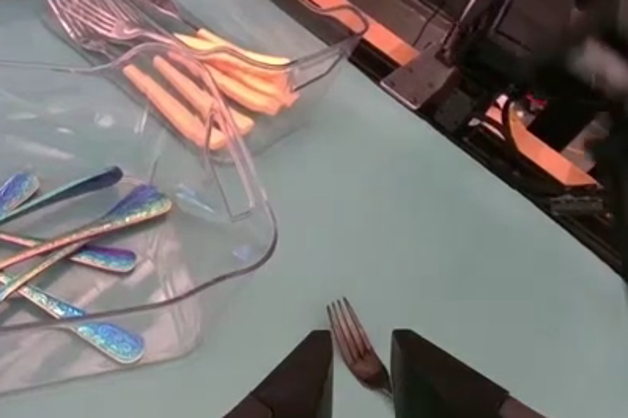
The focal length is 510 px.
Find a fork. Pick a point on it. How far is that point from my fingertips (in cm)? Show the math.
Where the fingertips would meet: pixel (358, 350), depth: about 11.0 cm
Fork: pixel (364, 363), depth: about 35.4 cm
Forward = object depth - fingertip depth = 35.4 - 11.0 = 24.4 cm
Right of the fingertips: about 2.7 cm
Down from the fingertips: about 5.2 cm
Total distance = sqrt(forward^2 + right^2 + down^2) = sqrt(24.4^2 + 2.7^2 + 5.2^2) = 25.1 cm
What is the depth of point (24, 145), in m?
0.357
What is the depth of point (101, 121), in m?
0.397
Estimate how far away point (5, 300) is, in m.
0.285
